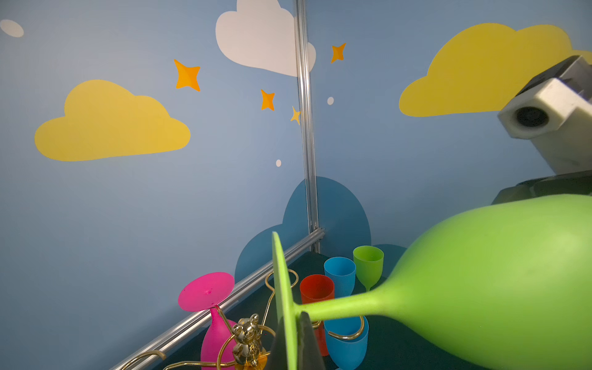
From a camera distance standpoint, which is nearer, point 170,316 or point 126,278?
point 126,278

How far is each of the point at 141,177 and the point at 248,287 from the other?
0.41m

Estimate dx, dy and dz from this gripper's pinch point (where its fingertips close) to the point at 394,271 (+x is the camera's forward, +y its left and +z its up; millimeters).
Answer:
(27, -61, 15)

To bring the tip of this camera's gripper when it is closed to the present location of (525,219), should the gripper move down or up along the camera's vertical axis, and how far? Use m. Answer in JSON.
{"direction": "up", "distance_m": 0.045}

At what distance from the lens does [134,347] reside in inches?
19.29

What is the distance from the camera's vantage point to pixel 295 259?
0.89 m

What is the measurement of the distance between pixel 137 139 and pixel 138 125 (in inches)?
1.10

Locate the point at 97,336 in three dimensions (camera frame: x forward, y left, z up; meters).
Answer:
(0.435, 0.407, -0.254)

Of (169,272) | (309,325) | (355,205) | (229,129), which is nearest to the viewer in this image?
(309,325)

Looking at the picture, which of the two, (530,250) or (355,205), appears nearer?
(530,250)

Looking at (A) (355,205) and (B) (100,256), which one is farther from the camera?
(A) (355,205)

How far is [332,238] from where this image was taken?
0.91 metres

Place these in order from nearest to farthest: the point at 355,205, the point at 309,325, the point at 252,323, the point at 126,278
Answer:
the point at 309,325 → the point at 252,323 → the point at 126,278 → the point at 355,205

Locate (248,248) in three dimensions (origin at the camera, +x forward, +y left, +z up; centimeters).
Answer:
(70.7, 14.7, -13.6)

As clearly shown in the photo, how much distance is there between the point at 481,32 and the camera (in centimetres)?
47.2

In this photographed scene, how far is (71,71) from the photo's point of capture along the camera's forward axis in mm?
354

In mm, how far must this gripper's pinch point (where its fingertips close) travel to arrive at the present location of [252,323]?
132

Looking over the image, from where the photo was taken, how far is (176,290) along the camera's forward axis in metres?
0.54

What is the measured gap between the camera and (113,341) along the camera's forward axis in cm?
45.7

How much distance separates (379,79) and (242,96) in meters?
0.41

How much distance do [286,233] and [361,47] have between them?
2.099ft

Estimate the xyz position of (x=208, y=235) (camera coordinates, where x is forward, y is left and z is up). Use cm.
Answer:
(58.9, 23.4, -7.9)

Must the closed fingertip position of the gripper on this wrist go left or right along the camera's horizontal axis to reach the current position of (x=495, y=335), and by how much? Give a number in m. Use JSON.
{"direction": "right", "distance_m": 0.090}

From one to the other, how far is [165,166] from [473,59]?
0.76 meters

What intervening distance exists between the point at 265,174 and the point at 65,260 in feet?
1.64

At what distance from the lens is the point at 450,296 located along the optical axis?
0.10 metres

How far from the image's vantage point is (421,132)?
595 millimetres
